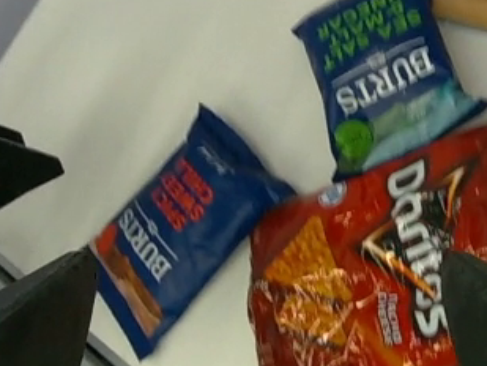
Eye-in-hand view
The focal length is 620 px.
- Next: overall length of the larger blue bag seen at [183, 224]. Answer in metres. Number only.
= 0.189
